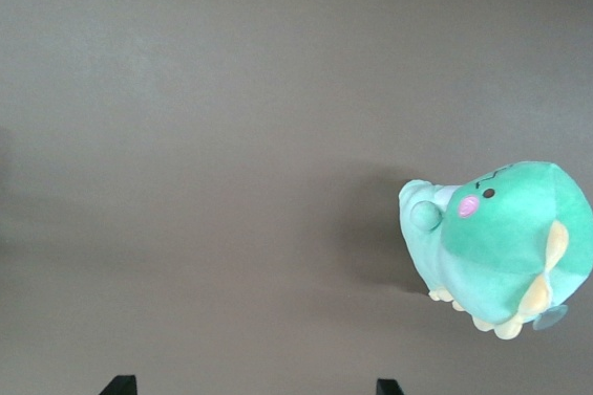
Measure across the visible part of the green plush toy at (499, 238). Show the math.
Actual size: about 12.2 cm
Edges: (489, 173), (516, 335)
Size in the image = sqrt((516 - 489)^2 + (335 - 173)^2) = 164 px
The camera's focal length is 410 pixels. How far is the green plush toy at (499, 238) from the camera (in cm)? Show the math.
Depth = focal length * actual size / size in the image = 410 * 12.2 / 164 = 30.5 cm
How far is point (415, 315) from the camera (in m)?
0.479
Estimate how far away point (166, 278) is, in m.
0.479
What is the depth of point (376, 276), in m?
0.469
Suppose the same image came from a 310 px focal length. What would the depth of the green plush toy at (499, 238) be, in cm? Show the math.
Depth = focal length * actual size / size in the image = 310 * 12.2 / 164 = 23.1 cm
